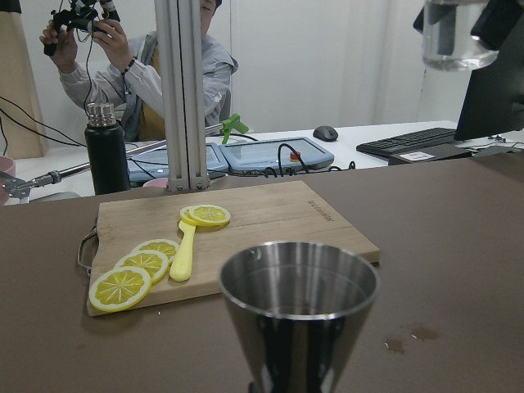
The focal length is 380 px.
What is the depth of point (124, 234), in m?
0.483
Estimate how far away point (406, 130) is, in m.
1.459
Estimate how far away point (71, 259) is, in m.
0.463
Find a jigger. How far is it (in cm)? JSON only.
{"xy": [299, 298], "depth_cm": 13.7}
